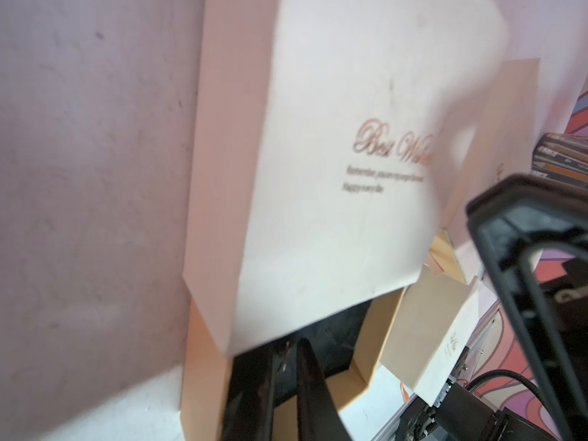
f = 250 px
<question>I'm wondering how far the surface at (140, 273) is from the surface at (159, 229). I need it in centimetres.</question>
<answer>1.4cm.</answer>
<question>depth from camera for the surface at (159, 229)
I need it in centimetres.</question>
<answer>7.1cm.</answer>
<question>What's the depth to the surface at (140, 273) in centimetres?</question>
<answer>7.2cm.</answer>
